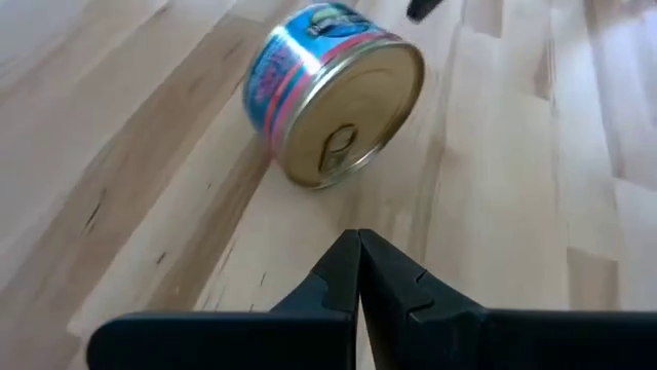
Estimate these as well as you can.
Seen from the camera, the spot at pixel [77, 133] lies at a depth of 18.7 cm.
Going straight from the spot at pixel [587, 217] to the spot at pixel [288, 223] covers 19.1 cm.
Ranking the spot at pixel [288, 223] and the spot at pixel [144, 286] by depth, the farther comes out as the spot at pixel [288, 223].
